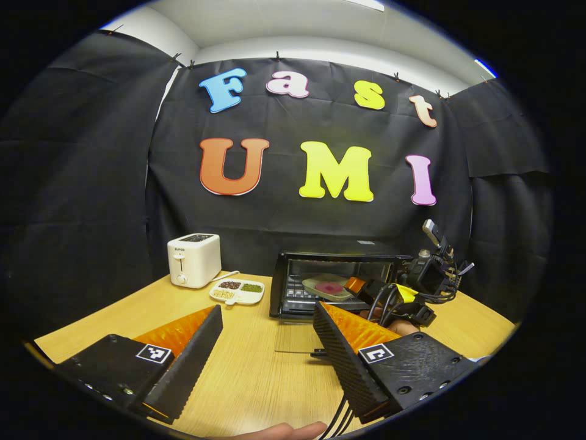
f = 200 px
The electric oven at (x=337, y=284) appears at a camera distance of 51.1 cm.
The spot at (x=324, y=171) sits 81.2 cm from the camera.
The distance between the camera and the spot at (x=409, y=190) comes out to 80.5 cm.
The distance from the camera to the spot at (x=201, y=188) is 74.3 cm.
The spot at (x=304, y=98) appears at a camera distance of 77.9 cm.
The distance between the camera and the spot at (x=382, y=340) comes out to 8.2 cm.
